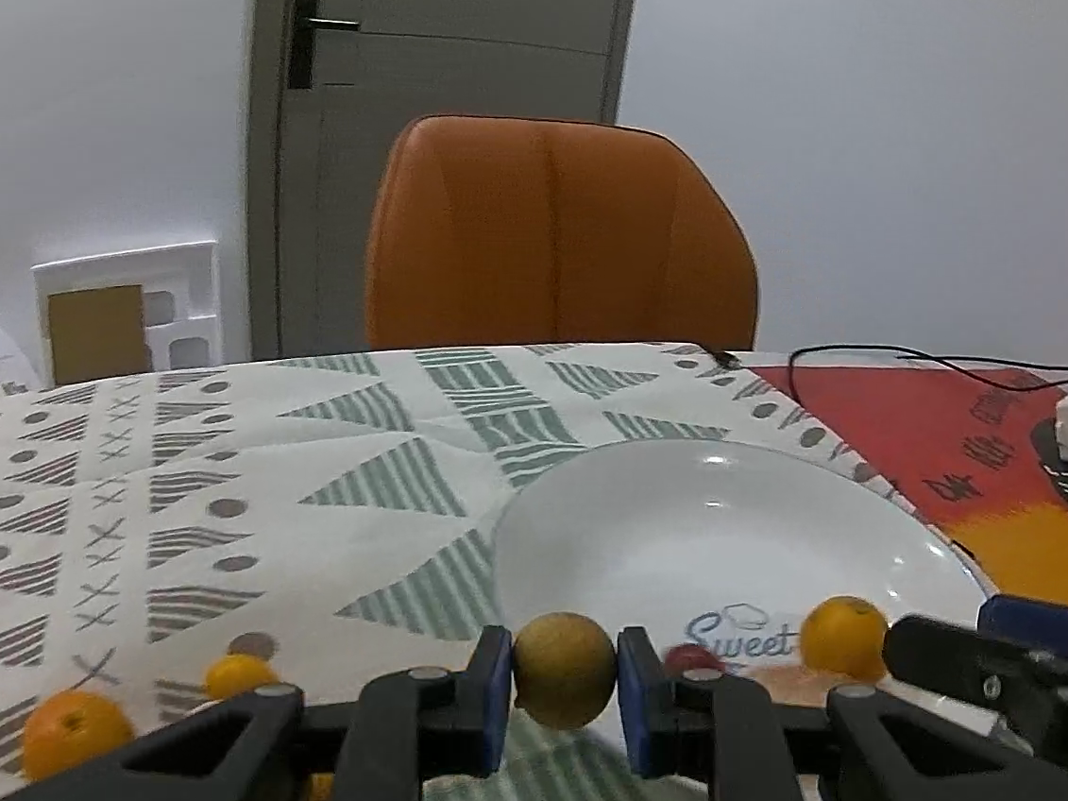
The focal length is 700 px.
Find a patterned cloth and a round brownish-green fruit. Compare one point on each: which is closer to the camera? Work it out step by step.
Patterned cloth: pixel (114, 534), depth ≈ 27.7 cm
Round brownish-green fruit: pixel (566, 657), depth ≈ 13.7 cm
Depths: 13.7 < 27.7
Answer: round brownish-green fruit
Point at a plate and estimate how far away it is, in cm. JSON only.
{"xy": [681, 538], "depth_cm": 31.9}
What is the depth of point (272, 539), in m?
0.29
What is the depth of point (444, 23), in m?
1.34
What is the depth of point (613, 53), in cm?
152.9
